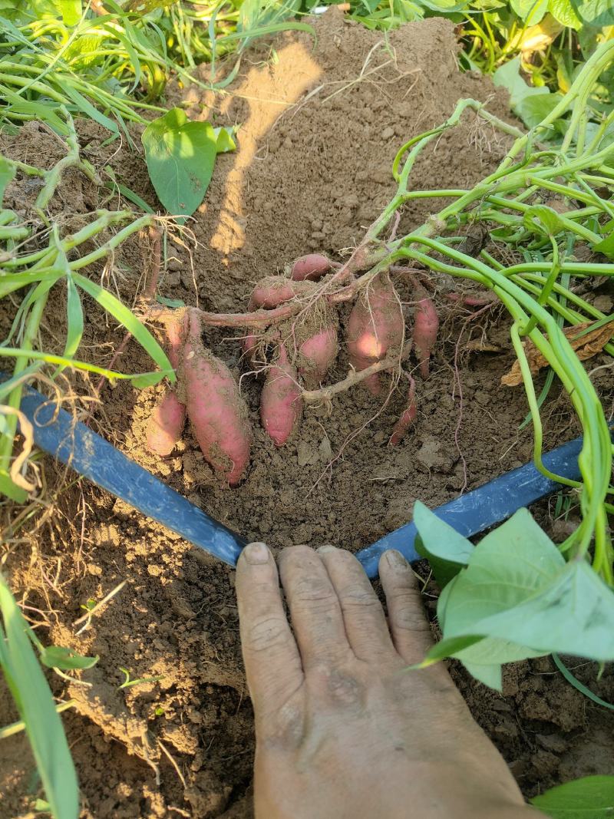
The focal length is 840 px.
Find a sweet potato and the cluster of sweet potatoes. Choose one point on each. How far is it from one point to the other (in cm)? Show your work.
Sweet potato: at (216, 407), depth ≈ 57.0 cm
Cluster of sweet potatoes: at (287, 357), depth ≈ 60.4 cm
Difference in the image plane ≈ 6.0 cm
Depth difference = 60.4 - 57.0 = 3.4 cm
Straight-line distance = √(difference in the image plane² + depth difference²) = √(6.0² + 3.4²) = 6.9 cm
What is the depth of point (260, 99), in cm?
72.3
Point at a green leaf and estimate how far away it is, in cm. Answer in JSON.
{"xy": [493, 595], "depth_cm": 42.0}
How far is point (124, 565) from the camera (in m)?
0.554
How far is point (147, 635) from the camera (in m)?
0.537
